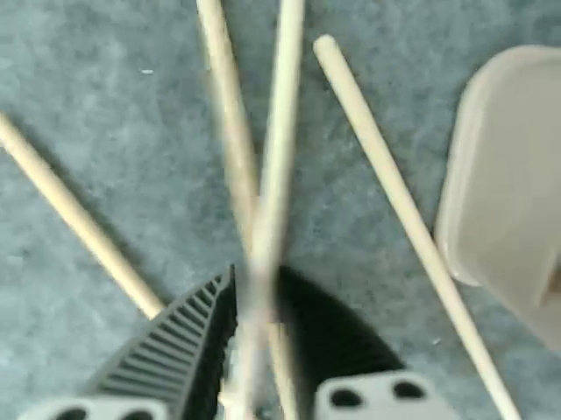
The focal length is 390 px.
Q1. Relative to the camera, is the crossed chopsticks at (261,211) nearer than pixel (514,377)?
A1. yes

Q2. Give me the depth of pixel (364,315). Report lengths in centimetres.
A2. 13.4 centimetres

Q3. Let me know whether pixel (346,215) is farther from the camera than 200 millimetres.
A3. no

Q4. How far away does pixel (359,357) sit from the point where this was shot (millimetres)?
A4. 86 millimetres

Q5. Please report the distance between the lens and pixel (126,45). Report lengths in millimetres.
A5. 104 millimetres

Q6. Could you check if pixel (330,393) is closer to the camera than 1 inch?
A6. no

